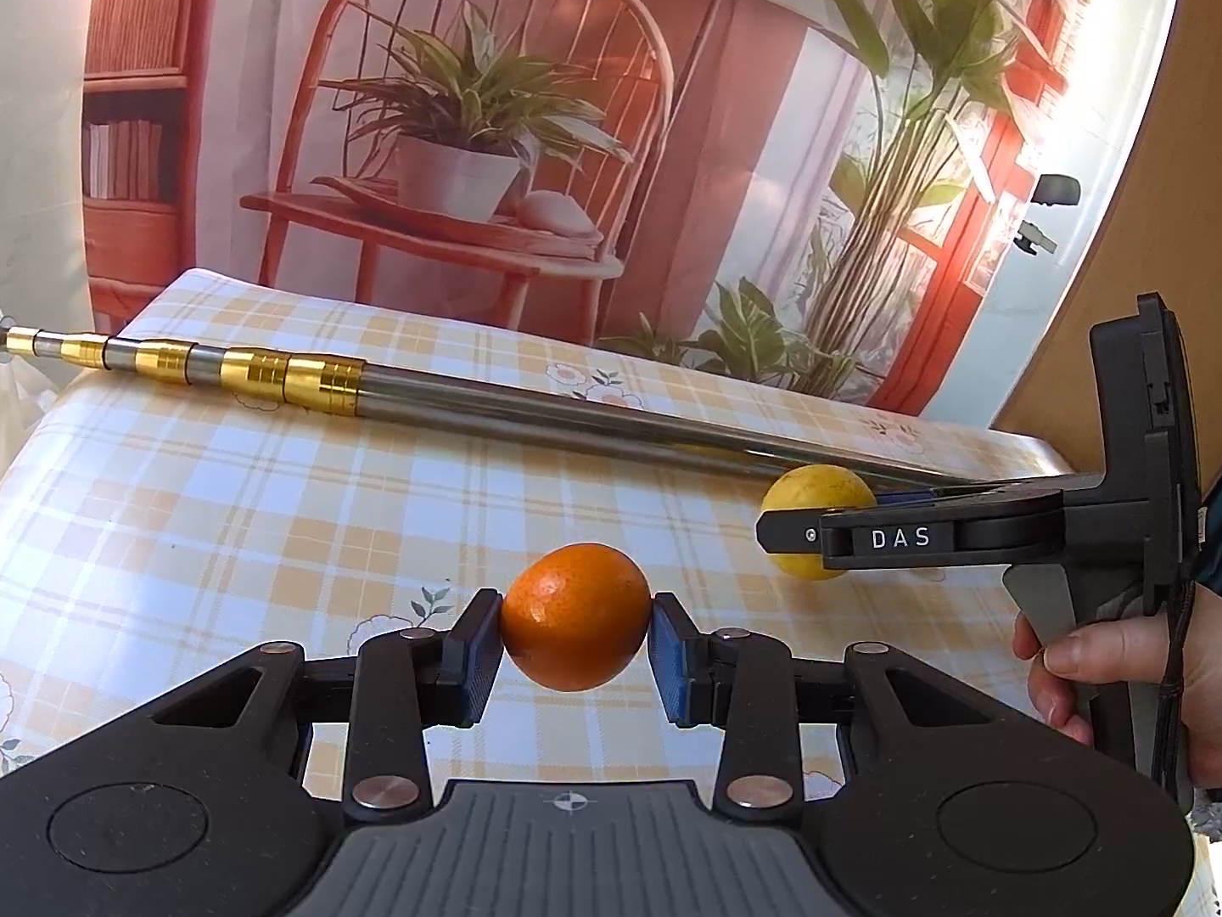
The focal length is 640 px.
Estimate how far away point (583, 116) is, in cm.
61.9
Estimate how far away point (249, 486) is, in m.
0.266
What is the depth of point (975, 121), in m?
0.589
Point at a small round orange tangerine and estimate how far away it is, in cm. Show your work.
Pixel: (576, 614)
Endpoints: (523, 670), (631, 562)
Apparent size = √((631 - 523)² + (670 - 562)²) = 153 px
Actual size ≈ 3.4 cm
Depth = focal length × actual size / apparent size = 640 × 3.4 / 153 = 14.2 cm
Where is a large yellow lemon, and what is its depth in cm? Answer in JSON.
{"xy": [807, 487], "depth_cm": 28.3}
